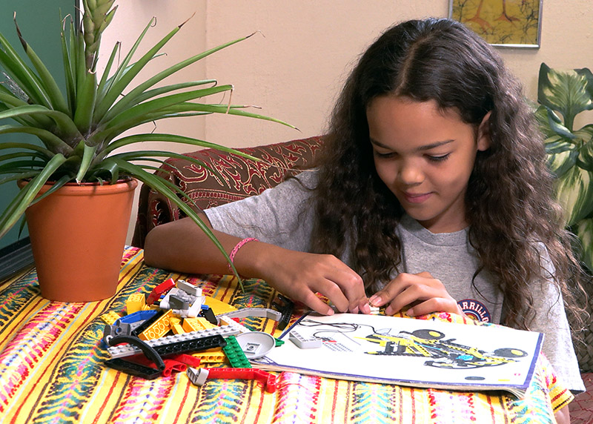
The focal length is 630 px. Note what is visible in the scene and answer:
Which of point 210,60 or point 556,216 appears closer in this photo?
point 556,216

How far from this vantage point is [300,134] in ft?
9.30

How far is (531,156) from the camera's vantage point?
129cm

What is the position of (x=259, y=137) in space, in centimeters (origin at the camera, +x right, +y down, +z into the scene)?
(-17, -34, 283)

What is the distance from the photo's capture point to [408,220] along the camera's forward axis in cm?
132

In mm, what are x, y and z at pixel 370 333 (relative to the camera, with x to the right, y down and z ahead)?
(92, 150, 773)

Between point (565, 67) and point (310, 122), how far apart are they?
1.10 meters

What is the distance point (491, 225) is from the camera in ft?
4.00

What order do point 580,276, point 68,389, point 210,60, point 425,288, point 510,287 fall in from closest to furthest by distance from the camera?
point 68,389, point 425,288, point 510,287, point 580,276, point 210,60

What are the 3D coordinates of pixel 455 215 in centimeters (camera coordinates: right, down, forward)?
(33, 1, 129)

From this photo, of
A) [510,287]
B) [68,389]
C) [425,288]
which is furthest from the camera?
[510,287]

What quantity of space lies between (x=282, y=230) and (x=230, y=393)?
0.73m

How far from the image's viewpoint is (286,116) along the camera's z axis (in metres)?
2.79

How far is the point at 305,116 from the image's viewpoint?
109 inches

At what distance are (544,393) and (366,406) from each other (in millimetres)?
198

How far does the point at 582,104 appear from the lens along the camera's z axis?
248 cm

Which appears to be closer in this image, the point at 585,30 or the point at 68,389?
the point at 68,389

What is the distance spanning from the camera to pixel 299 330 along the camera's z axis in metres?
0.77

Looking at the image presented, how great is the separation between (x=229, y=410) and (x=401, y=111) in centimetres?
65

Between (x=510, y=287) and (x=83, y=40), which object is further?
(x=510, y=287)

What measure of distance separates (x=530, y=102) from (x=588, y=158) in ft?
0.97

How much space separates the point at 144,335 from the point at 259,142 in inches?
85.9

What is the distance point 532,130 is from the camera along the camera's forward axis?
1337mm
